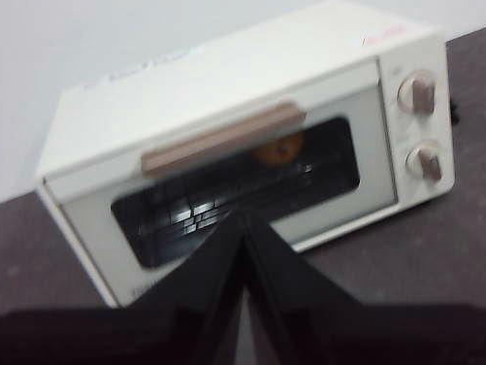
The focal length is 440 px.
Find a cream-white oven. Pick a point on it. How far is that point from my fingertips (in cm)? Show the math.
Where the fingertips would meet: pixel (246, 238), depth ~ 12.3 cm
Cream-white oven: pixel (306, 119), depth ~ 38.2 cm
Forward = object depth - fingertip depth = 38.2 - 12.3 = 25.9 cm
Right of the fingertips ~ 5.4 cm
Down from the fingertips ~ -4.1 cm
Distance = sqrt(forward**2 + right**2 + down**2) = sqrt(25.9**2 + 5.4**2 + (-4.1)**2) = 26.8 cm
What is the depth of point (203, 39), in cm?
74.8
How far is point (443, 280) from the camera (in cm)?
39.9
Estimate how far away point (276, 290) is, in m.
0.083
